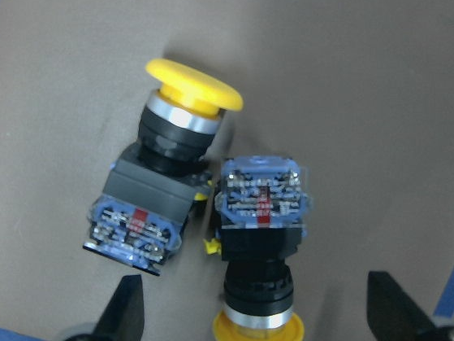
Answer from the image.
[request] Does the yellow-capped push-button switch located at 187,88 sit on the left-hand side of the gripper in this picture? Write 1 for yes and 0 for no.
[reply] 1
